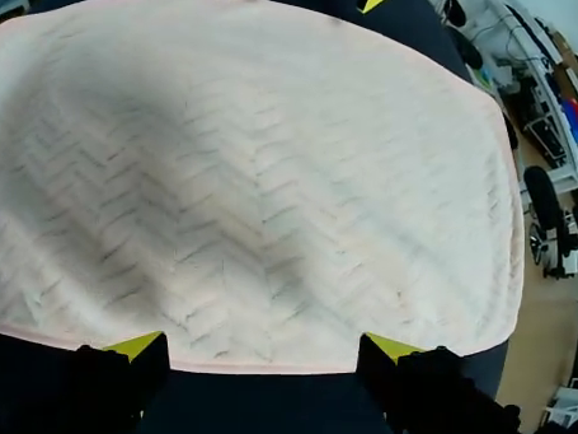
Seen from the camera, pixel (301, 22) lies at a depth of 9.2 inches.
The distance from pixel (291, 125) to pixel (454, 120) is 8.1 inches.
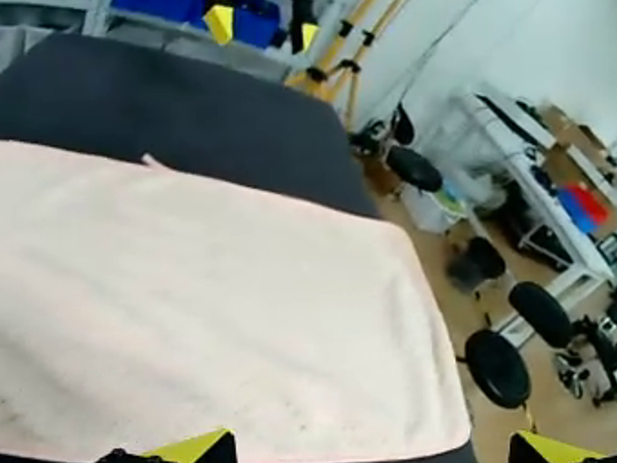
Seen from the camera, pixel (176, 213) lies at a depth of 16.2 inches.
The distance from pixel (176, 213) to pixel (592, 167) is 94.0 inches.
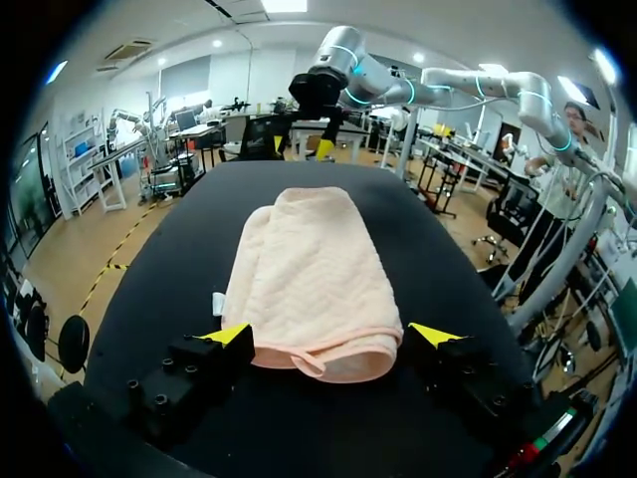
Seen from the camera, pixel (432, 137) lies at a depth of 128.6 inches.
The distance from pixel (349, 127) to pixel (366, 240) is 62.2 inches.
